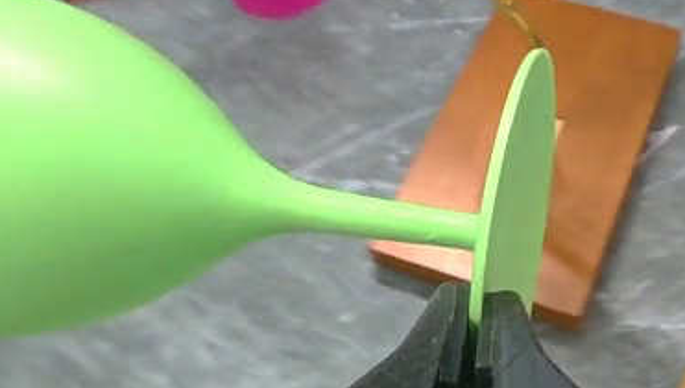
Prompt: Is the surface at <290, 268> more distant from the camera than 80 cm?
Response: no

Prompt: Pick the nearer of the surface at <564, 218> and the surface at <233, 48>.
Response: the surface at <564, 218>

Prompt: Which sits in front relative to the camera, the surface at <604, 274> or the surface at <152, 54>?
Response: the surface at <152, 54>

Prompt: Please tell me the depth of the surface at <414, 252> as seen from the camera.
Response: approx. 43.0 cm

